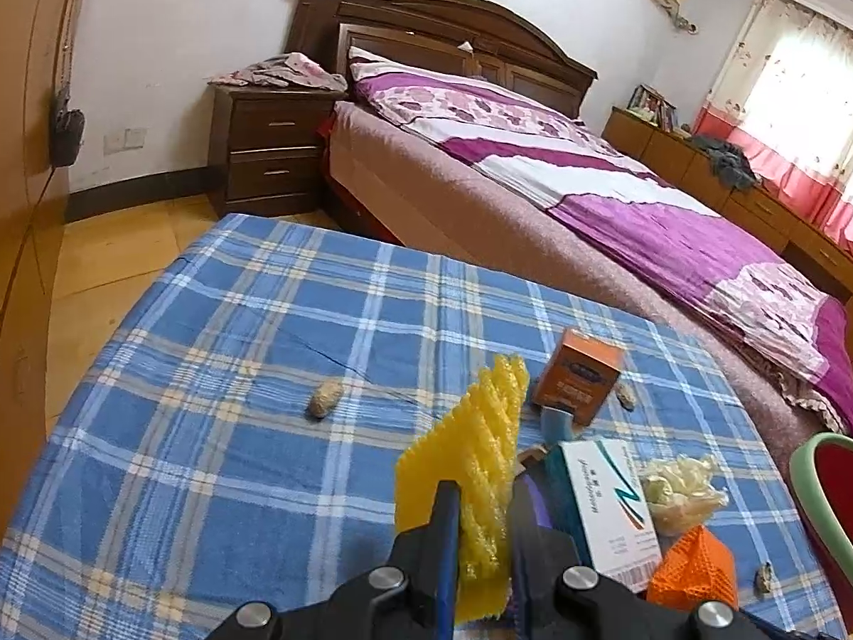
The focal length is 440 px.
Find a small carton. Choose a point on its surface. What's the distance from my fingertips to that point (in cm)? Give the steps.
Where the fingertips would meet: at (489, 496), depth ≈ 13.1 cm
Small carton: at (579, 375), depth ≈ 28.1 cm
Forward = object depth - fingertip depth = 28.1 - 13.1 = 15.0 cm
Right of the fingertips ≈ 5.9 cm
Down from the fingertips ≈ -3.9 cm
Total distance = √(forward² + right² + down²) = √(15.0² + 5.9² + (-3.9)²) = 16.6 cm
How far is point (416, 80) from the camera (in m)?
1.47
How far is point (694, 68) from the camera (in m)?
2.62
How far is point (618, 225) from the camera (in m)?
0.94
